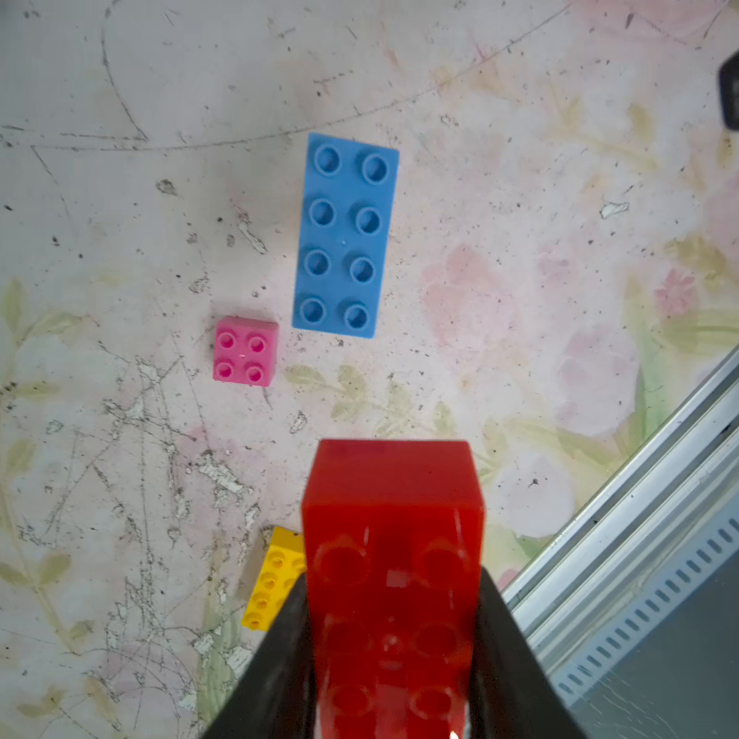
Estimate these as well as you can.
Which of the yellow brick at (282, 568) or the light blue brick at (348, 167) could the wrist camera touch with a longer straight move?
the yellow brick
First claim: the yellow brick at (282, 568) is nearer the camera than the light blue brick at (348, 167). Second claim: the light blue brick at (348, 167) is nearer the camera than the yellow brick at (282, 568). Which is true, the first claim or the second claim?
the second claim
